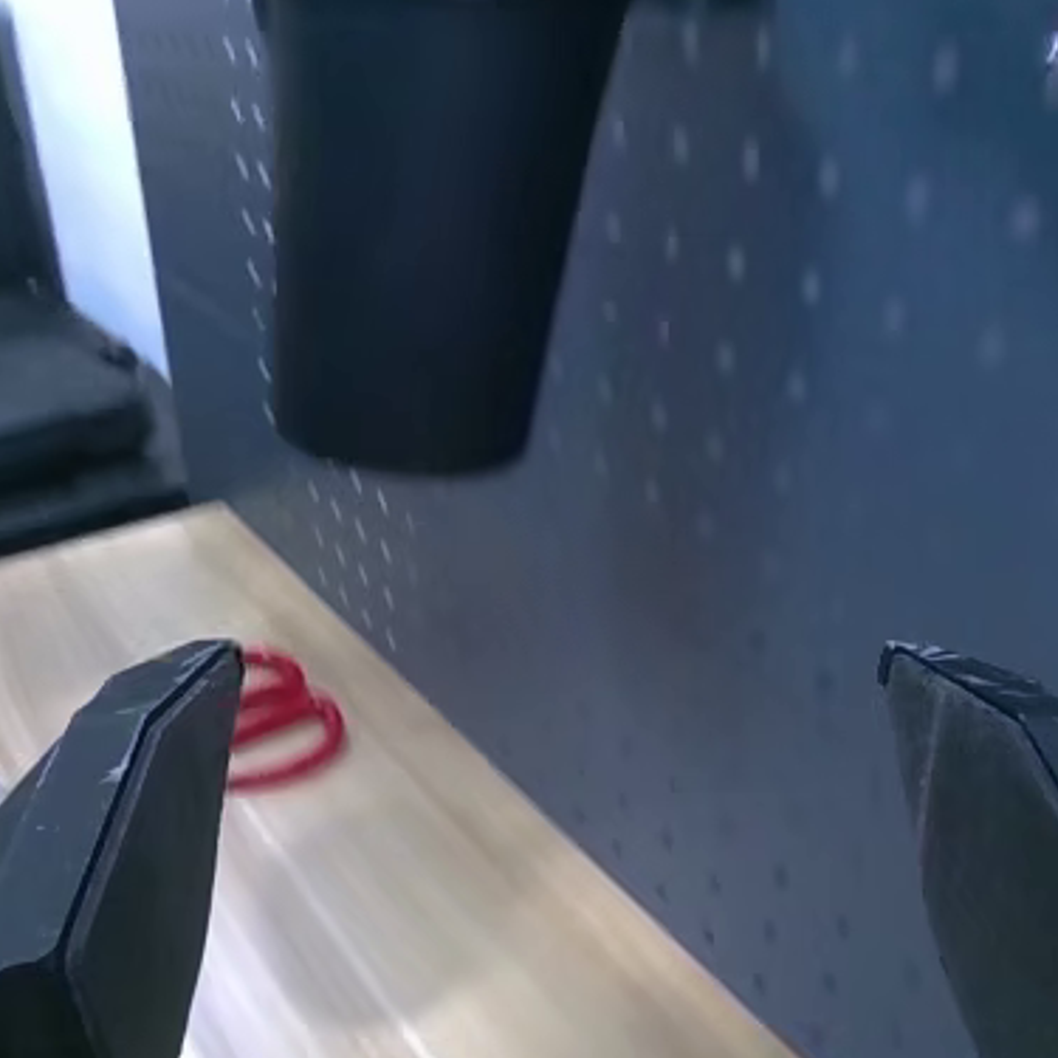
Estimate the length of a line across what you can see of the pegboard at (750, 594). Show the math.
True size: about 27.2 cm
Opposite edges: (750, 12), (750, 1000)
Size in the image = 1000 - 12 = 988 px
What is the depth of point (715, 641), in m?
0.32
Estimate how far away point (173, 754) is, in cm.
10.5
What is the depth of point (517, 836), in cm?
42.8
